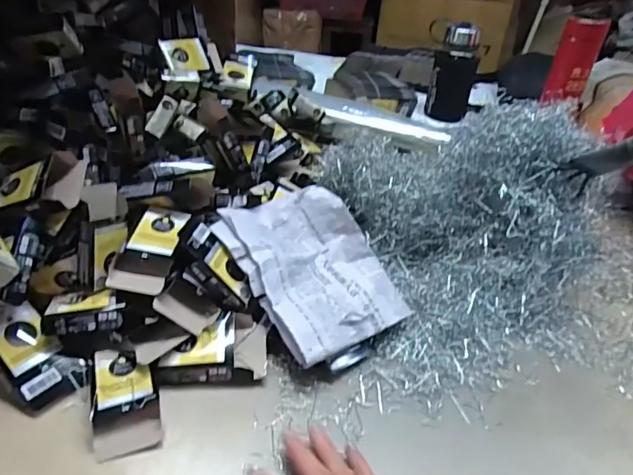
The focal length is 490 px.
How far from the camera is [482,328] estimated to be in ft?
1.743

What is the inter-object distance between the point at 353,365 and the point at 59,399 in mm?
271

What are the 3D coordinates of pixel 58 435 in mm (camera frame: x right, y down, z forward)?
(-216, 166, 402)

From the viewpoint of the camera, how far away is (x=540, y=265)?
1.830ft

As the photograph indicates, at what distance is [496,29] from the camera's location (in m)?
2.274

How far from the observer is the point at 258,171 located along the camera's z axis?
2.158 ft

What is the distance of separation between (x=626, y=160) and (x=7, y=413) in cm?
61.1

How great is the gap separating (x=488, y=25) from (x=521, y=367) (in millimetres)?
2136

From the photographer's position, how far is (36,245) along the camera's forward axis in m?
0.450

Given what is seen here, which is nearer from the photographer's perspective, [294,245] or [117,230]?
[117,230]

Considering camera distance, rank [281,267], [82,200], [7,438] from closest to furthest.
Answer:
[7,438] → [82,200] → [281,267]

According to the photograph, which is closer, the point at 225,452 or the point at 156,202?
the point at 225,452

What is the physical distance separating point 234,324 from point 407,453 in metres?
0.195

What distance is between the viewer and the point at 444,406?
0.458 metres

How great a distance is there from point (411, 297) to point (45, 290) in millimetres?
385

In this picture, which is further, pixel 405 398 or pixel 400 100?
pixel 400 100

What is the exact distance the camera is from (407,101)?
35.68 inches

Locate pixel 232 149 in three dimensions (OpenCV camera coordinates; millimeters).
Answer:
(-106, -110, 611)

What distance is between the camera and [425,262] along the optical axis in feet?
1.967

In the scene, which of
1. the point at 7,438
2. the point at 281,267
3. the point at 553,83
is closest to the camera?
the point at 7,438

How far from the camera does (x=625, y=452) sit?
1.444 ft

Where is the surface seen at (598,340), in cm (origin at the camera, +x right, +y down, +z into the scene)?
(30.8, 11.2, 54.1)

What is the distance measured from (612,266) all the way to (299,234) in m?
0.419
